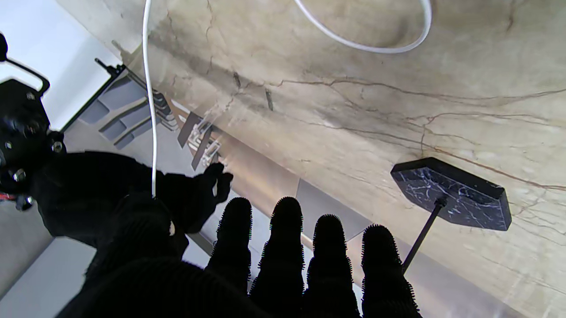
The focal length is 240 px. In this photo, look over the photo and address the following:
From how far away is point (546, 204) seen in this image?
16.1 cm

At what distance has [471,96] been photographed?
0.428 feet

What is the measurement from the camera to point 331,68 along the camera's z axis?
0.18 meters

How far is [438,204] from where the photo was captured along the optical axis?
22.0 centimetres

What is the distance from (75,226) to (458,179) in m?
0.29

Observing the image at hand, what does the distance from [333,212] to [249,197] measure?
230 mm

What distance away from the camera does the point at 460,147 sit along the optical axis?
169 mm

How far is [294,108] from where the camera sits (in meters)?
0.29

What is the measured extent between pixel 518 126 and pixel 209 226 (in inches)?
25.72

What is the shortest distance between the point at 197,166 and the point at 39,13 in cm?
121.9

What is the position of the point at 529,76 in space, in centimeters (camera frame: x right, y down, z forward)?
(11.2, -4.0, 10.5)

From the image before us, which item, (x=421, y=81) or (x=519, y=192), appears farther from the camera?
(x=519, y=192)

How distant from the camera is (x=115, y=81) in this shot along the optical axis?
36.97 inches

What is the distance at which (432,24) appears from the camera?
4.44 inches

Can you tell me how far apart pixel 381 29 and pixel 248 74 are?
0.18 meters

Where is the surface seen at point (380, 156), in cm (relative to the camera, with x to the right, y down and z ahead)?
(11.0, -1.1, 25.4)

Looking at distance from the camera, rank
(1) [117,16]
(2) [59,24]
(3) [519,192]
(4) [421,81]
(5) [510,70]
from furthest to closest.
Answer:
(2) [59,24]
(1) [117,16]
(3) [519,192]
(4) [421,81]
(5) [510,70]

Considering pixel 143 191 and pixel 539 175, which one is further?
pixel 143 191

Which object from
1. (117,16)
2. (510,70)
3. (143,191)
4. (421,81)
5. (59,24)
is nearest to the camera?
(510,70)

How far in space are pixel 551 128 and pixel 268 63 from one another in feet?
0.67

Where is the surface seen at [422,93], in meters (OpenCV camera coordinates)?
(0.092, -0.046, 0.151)

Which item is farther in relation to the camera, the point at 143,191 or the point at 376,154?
the point at 376,154

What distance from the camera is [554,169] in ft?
0.44
